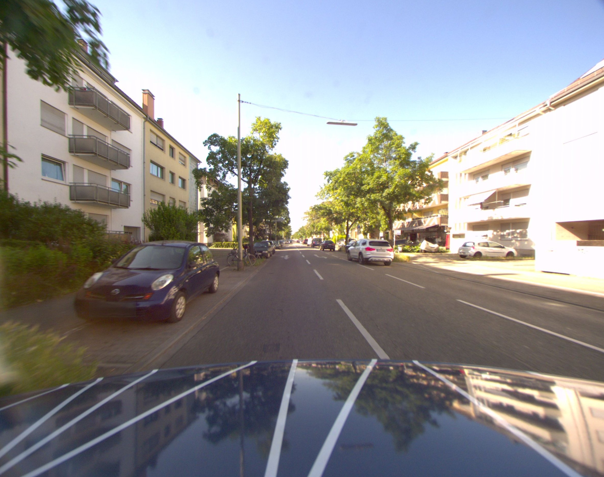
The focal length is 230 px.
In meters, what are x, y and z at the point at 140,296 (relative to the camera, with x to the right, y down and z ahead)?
(-2.72, 0.99, 3.83)

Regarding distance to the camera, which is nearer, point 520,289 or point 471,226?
point 520,289

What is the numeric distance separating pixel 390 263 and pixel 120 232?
17.7m

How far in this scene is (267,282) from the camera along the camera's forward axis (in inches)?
367

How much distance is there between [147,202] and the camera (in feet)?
66.5

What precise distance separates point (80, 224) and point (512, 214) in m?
28.5

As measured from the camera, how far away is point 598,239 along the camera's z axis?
18034 millimetres

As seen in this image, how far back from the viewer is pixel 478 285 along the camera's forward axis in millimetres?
9522

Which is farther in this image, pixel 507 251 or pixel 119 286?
pixel 507 251

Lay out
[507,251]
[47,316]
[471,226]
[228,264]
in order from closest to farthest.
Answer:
[47,316]
[228,264]
[507,251]
[471,226]

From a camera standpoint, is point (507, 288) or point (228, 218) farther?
point (228, 218)

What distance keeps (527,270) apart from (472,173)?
1508cm

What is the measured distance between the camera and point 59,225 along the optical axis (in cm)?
888

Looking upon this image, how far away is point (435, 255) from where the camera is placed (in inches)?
1050

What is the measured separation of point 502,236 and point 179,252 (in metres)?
27.2

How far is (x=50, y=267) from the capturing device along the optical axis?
5628 mm

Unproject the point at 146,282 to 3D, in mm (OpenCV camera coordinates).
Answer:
(-2871, 819, 4190)

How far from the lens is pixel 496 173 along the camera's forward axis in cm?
2288

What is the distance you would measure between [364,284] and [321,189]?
25.1 meters

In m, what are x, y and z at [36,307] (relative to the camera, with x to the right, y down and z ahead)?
(-6.19, 1.62, 5.21)

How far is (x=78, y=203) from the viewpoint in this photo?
43.5ft

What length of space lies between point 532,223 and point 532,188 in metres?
2.87

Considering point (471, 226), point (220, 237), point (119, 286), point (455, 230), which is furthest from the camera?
point (220, 237)
